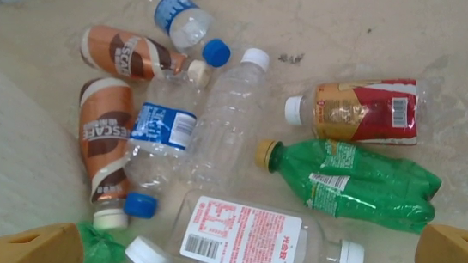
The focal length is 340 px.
Taking the yellow cap located at (265, 155) as reference, does the red-and-gold labelled bottle located at (364, 110) lie to the right or left of it in the picture?
A) right
B) left
A
vertically in the picture, does the yellow cap located at (265, 155) go down or up to reach the red-and-gold labelled bottle located at (364, 110)?
A) up
B) down
A
